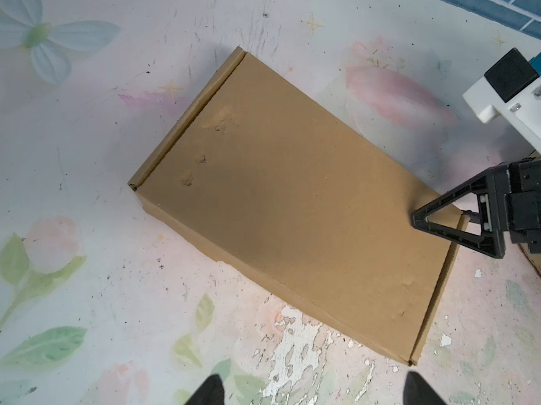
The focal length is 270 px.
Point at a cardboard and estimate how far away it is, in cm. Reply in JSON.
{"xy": [290, 200], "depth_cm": 24.6}
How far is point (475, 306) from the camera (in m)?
0.340
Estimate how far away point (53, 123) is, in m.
0.257
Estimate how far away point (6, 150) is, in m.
0.243
